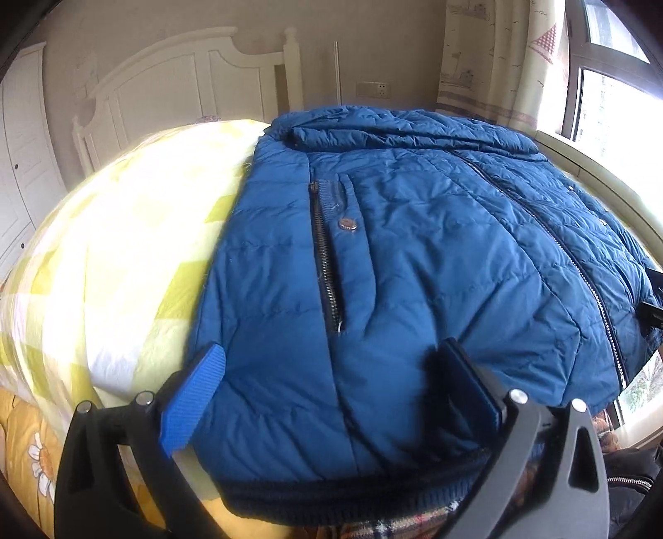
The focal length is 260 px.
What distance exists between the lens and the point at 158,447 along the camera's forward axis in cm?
4.3

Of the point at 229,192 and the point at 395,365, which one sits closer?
the point at 395,365

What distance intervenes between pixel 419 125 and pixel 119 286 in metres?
0.40

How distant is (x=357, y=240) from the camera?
155 mm

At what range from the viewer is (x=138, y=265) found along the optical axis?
176 millimetres

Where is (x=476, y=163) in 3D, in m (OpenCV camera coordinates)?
(0.188, -0.142, 0.271)

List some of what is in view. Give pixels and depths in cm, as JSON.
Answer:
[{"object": "large blue quilted jacket", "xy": [414, 257], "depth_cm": 13.5}]

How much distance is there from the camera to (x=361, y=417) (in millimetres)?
82

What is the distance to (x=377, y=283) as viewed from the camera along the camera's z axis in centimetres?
12.5

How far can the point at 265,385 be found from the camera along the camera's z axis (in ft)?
0.31

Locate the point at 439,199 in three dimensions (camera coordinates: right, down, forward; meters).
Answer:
(0.086, -0.058, 0.183)

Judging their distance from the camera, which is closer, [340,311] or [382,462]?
[382,462]

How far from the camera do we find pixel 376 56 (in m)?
0.89

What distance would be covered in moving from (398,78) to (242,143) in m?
1.02

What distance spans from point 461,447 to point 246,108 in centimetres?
135.6

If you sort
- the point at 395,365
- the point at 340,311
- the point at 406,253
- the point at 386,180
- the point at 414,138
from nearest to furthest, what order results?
the point at 395,365, the point at 340,311, the point at 406,253, the point at 386,180, the point at 414,138

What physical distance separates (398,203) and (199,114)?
1.32 metres

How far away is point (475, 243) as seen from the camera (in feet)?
0.45
